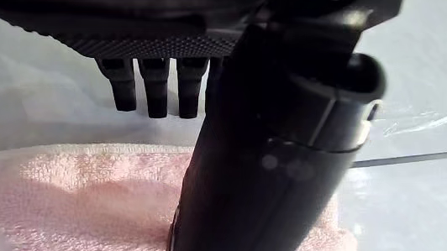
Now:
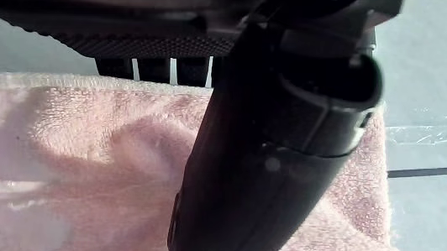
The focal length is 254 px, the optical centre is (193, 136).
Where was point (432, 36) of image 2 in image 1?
[393, 32]
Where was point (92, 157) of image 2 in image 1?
[59, 184]
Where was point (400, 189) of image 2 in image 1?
[358, 179]
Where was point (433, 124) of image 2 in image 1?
[390, 118]
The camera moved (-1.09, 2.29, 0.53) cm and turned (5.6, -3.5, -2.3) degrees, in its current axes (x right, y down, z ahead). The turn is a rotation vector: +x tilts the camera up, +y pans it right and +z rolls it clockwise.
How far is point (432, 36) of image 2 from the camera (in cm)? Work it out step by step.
In image 1: (393, 32)
Lens distortion: small
With the camera's turn undone = (393, 32) rotated by (-5.6, 3.5, 2.3) degrees = (416, 64)
Shift in y = 64 − 36 = 28 px
Pixels from centre = 64 − 136 = -72 px
Depth = (focal length × move down − pixels from centre × move ahead) / shift = (254 × 2.29 − (-72) × 0.53) / 28 = (581.66 − (-38.16)) / 28 = 619.82 / 28 = 22.1 cm
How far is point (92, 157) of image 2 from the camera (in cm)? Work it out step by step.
In image 1: (59, 184)
Lens distortion: small
With the camera's turn undone = (59, 184) rotated by (-5.6, 3.5, 2.3) degrees = (73, 203)
Shift in y = 203 − 157 = 46 px
Pixels from centre = 203 − 136 = 67 px
Depth = (focal length × move down − pixels from centre × move ahead) / shift = (254 × 2.29 − 67 × 0.53) / 46 = (581.66 − 35.51) / 46 = 546.15 / 46 = 11.9 cm
